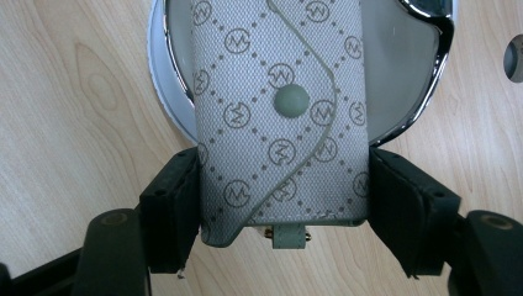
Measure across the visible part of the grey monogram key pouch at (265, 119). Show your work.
Physical size: about 5.4 cm
Edges: (198, 123), (365, 115)
Size in pixels = sqrt((365 - 198)^2 + (123 - 115)^2) = 167 px
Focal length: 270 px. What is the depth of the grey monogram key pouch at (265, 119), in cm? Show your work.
Distance = focal length * physical size / size in pixels = 270 * 5.4 / 167 = 8.7 cm
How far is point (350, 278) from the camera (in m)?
0.258
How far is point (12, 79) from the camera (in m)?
0.160
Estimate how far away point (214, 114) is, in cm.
8.3
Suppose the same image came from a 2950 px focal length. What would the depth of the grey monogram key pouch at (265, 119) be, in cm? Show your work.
Distance = focal length * physical size / size in pixels = 2950 * 5.4 / 167 = 95.4 cm
